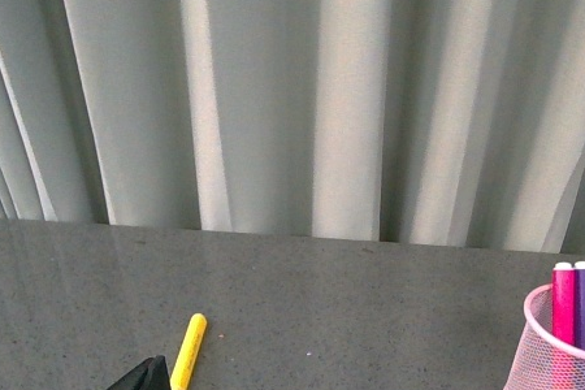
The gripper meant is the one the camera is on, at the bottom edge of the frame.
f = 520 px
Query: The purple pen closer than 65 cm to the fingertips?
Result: yes
